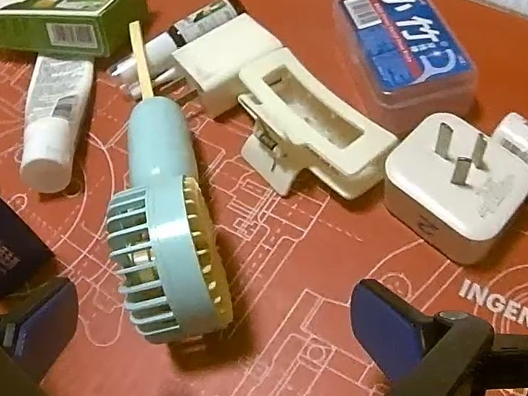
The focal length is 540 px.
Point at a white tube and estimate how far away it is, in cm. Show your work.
Position in the image: (55, 123)
Endpoints: (24, 121), (84, 130)
Span in the image = √((84 - 24)² + (130 - 121)²) = 61 px
True span ≈ 3.4 cm
Distance from the camera = focal length × true span / span in the image = 540 × 3.4 / 61 = 30.1 cm
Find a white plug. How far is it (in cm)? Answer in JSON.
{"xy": [459, 187], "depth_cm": 20.4}
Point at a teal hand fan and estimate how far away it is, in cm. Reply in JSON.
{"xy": [159, 230], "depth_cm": 18.1}
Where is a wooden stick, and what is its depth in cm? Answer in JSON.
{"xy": [141, 58], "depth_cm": 29.9}
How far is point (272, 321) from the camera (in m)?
0.218
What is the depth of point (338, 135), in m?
0.243
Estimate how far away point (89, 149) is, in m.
0.296
